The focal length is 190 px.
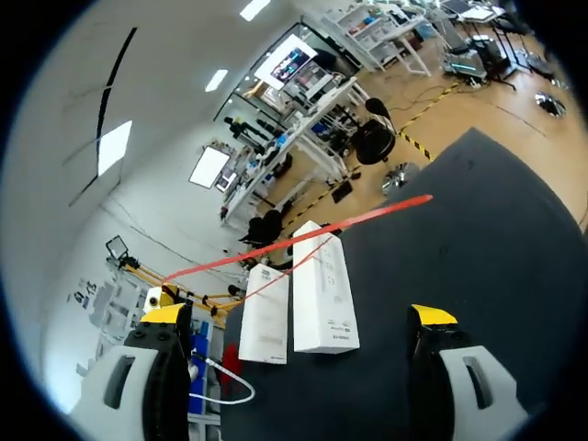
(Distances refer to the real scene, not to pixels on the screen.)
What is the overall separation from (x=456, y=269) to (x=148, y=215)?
3.307 m

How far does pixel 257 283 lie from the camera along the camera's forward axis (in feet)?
1.656

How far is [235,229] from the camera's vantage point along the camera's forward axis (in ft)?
8.560

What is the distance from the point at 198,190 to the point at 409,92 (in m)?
3.850

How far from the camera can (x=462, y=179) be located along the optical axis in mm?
274

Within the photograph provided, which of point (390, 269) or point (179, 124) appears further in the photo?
point (179, 124)

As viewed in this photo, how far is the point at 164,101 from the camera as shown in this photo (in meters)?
2.097

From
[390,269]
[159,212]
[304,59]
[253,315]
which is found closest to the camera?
[390,269]

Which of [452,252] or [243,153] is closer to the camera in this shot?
[452,252]

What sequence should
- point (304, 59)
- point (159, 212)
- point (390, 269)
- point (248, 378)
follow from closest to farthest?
point (390, 269), point (248, 378), point (304, 59), point (159, 212)

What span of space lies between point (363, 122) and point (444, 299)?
9.081 ft

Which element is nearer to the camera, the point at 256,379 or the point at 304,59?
the point at 256,379

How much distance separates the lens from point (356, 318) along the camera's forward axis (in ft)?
1.119

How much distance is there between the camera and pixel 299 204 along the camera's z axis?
2.633m

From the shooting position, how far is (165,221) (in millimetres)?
2493

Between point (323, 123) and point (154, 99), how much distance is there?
2734mm

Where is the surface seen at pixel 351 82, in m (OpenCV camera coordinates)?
(0.448, -1.219, 1.280)

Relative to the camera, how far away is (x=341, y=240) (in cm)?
49.3

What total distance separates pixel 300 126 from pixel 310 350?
1.800 metres

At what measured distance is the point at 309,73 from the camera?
5.259 feet

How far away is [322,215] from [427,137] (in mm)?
1358

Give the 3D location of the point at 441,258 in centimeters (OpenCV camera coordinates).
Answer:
(24.2, 5.7, 26.0)

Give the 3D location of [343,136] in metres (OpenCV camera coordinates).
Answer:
(0.642, -1.288, 2.559)
